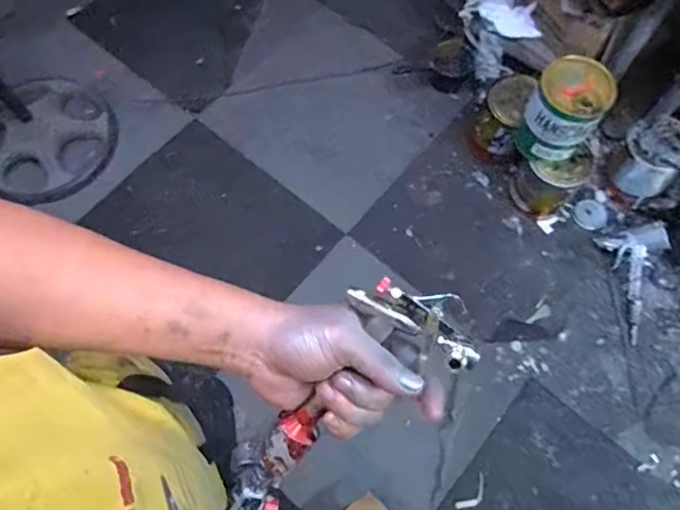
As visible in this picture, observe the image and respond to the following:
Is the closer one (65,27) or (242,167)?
(242,167)

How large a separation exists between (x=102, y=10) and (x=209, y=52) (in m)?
0.42

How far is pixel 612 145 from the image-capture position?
5.232 ft

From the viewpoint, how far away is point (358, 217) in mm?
1517

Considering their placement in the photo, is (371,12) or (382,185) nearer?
(382,185)

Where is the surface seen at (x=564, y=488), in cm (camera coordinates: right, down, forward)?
(53.6, 55.8, 128.4)

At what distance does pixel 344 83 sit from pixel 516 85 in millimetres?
531

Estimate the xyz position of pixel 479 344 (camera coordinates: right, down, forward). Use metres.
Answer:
(0.356, 0.228, 1.371)

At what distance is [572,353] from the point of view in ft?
4.57

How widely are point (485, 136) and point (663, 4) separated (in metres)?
0.51

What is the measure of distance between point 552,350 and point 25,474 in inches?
53.82

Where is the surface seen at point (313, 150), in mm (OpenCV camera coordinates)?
(-78, -311, 1601)

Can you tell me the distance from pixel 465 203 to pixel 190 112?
2.898ft

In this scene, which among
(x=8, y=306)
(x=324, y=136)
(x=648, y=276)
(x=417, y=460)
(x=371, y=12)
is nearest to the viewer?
(x=8, y=306)

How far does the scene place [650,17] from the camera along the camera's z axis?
1.31 metres

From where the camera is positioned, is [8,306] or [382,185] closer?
[8,306]

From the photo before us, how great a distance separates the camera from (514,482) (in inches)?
50.44

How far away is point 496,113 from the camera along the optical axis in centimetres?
145.9

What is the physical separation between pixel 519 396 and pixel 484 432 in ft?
0.44

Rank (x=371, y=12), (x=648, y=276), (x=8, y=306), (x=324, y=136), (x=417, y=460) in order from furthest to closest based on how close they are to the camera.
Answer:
(x=371, y=12), (x=324, y=136), (x=648, y=276), (x=417, y=460), (x=8, y=306)

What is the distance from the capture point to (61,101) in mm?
1657

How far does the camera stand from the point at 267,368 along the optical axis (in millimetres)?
377

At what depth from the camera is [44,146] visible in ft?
5.28
